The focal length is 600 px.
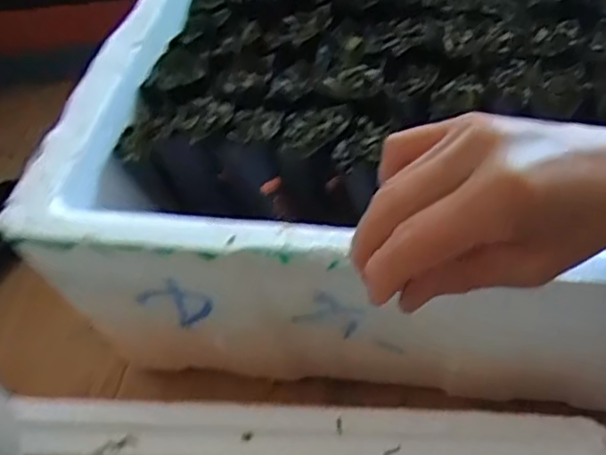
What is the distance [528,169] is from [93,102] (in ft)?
0.95

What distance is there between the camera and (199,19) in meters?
0.48

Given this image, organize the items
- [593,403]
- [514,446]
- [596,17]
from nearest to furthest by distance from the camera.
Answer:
[514,446], [593,403], [596,17]

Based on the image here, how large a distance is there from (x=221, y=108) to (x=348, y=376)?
195 mm

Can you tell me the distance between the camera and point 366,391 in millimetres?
423

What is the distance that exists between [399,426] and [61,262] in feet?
0.68

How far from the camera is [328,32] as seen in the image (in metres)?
0.45

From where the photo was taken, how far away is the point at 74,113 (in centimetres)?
40.1

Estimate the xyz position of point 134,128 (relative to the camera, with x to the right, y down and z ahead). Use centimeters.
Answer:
(-9.8, -5.9, 41.3)

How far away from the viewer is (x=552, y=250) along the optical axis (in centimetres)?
21.8

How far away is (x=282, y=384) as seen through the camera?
0.43 m

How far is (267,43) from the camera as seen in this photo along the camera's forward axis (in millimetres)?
448

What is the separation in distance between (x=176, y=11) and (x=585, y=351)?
368mm

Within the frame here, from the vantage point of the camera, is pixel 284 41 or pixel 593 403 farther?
pixel 284 41

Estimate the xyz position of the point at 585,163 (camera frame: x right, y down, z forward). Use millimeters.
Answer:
(105, -24, 209)

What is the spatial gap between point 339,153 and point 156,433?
0.20m

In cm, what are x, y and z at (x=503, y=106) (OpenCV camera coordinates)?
(12.8, -7.6, 37.2)

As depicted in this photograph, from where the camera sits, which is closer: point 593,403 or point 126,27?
point 593,403

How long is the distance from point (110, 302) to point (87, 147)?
0.09 metres

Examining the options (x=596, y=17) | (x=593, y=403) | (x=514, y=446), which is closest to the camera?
(x=514, y=446)

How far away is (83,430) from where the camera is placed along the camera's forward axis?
1.297 ft

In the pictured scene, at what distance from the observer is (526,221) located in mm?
206

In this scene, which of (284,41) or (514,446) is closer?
(514,446)
